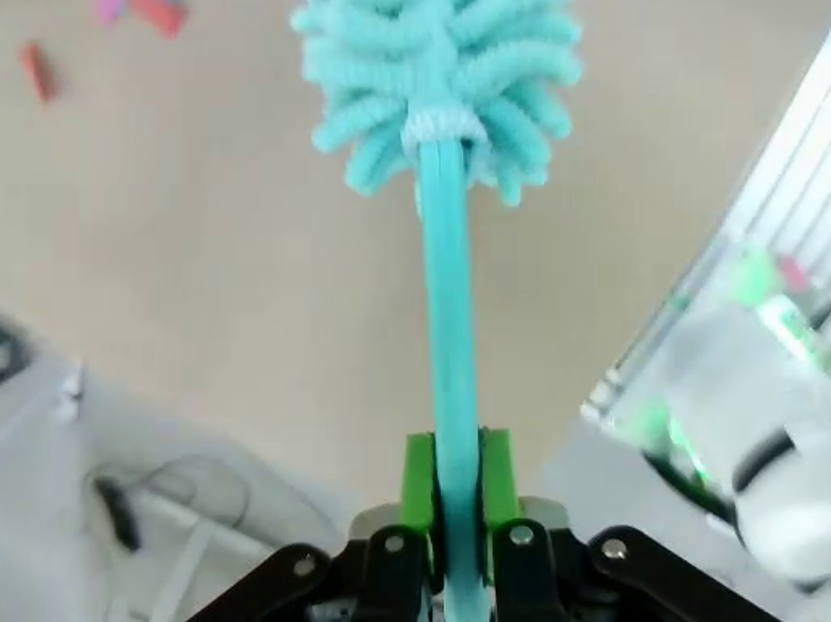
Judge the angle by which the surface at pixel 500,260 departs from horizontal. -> 0°
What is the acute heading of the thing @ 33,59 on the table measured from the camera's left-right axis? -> 61°
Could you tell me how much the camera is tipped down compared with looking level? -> 62°
